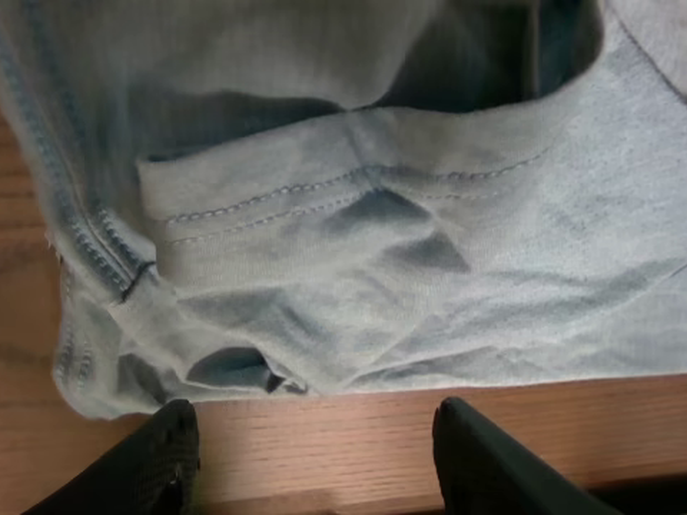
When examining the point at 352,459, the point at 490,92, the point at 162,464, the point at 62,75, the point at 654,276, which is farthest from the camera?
the point at 352,459

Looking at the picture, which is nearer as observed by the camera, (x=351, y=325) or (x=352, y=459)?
(x=351, y=325)

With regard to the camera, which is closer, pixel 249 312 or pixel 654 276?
pixel 249 312

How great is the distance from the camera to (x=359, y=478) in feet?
0.80

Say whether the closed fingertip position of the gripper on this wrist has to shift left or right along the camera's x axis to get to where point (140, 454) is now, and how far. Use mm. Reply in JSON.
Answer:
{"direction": "left", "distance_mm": 24}

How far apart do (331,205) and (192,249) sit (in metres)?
0.04

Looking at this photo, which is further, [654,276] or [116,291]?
[654,276]

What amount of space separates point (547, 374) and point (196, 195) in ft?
0.58

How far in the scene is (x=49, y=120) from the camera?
0.381 feet

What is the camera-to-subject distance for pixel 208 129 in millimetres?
127

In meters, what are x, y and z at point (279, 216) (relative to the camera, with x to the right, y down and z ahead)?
(-0.019, -0.012, 0.138)

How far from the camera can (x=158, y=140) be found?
12.6cm

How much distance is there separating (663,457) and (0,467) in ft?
1.17

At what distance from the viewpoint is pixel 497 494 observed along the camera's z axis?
0.07m

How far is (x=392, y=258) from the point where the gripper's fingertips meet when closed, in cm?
7.2

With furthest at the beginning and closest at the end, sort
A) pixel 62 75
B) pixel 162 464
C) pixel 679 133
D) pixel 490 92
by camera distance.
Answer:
1. pixel 679 133
2. pixel 490 92
3. pixel 62 75
4. pixel 162 464

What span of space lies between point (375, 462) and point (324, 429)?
0.135ft

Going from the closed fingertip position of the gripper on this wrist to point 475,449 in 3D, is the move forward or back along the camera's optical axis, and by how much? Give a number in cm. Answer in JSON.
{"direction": "back", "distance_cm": 2.1}

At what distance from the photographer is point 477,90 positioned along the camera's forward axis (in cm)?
13.7

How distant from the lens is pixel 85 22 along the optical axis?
0.11 meters

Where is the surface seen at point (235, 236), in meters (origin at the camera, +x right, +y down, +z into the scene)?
(-0.033, -0.006, 0.138)

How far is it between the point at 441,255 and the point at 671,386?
0.18 meters

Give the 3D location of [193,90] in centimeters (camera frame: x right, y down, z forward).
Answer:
(-4.0, -4.5, 12.2)

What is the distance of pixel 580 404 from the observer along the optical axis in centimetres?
24.3

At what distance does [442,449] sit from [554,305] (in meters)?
0.12

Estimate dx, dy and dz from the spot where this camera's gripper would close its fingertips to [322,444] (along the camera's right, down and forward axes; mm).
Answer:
(-4, 56, 129)

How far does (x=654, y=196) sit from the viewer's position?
17.5 cm
